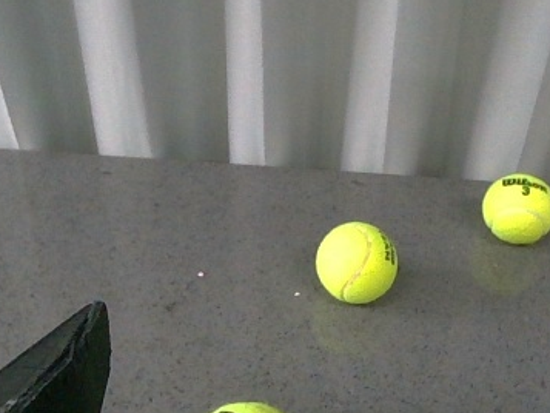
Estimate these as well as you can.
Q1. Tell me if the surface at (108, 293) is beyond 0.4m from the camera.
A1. yes

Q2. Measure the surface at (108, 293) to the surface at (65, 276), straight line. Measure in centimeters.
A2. Roughly 4.7cm in a straight line.

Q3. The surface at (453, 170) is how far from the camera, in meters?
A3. Around 0.716m.

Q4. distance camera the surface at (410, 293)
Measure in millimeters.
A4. 526mm.

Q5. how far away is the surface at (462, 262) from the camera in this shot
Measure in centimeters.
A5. Looks like 56.8cm.

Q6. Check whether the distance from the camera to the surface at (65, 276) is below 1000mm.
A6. yes

